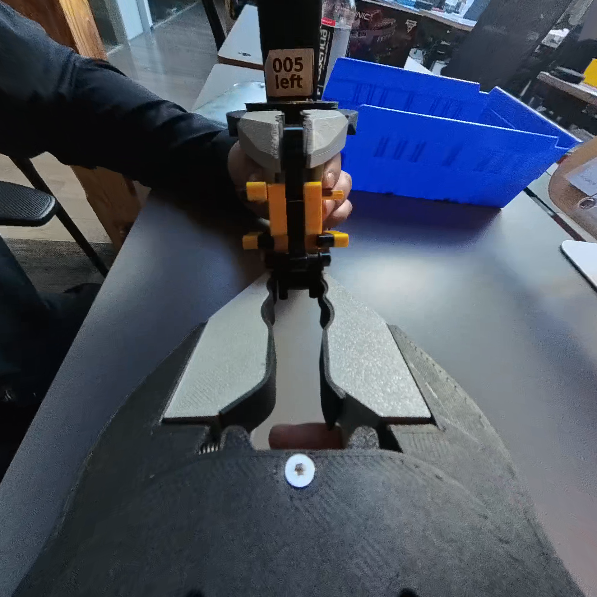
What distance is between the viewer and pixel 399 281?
0.866 feet

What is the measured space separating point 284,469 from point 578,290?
1.367 ft

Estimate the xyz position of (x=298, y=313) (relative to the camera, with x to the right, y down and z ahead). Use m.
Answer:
(0.000, 0.014, 0.222)

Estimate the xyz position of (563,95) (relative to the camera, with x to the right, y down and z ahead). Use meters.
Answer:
(1.729, -1.325, 1.636)

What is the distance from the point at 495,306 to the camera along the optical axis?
0.261m

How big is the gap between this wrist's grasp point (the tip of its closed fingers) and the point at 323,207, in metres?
0.054

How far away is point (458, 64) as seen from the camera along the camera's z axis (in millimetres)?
1327

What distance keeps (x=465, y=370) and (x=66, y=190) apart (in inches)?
78.79

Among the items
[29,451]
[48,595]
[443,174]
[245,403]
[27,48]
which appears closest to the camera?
[48,595]

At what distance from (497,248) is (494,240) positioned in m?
0.018

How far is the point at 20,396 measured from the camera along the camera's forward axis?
0.233 metres

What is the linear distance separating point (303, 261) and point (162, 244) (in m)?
0.191

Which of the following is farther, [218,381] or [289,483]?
[218,381]

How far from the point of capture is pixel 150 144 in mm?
260

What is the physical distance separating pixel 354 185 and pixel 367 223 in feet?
0.241

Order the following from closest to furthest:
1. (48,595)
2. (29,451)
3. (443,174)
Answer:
(48,595) < (29,451) < (443,174)

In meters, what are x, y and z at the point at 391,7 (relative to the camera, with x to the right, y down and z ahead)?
(0.222, -0.692, 0.596)

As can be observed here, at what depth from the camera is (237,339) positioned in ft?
0.286

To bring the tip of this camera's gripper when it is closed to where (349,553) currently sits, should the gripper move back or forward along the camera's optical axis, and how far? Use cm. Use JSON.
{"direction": "back", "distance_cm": 11.3}

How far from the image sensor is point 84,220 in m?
1.299

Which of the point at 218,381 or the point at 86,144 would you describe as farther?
the point at 86,144

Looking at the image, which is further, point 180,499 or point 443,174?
point 443,174

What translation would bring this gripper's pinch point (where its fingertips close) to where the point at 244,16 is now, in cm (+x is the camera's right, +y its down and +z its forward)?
(-22.4, -115.8, 88.8)

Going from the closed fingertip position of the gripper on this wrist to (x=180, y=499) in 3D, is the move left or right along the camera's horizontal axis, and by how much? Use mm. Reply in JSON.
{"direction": "left", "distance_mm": 21}

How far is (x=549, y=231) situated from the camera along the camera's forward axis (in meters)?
0.370

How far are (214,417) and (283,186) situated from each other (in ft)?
0.307

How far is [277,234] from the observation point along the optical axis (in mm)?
117
